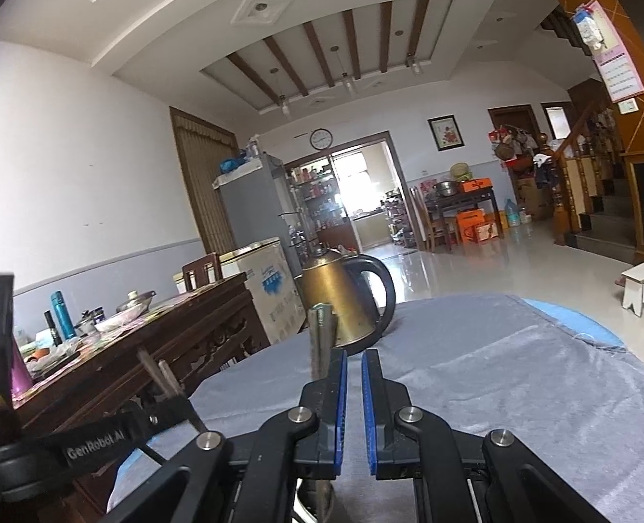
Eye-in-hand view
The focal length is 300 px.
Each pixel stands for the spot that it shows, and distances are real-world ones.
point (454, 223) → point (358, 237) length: 5 feet
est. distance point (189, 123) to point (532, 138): 17 feet
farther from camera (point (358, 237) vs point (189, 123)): Point (358, 237)
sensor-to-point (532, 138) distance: 13 feet
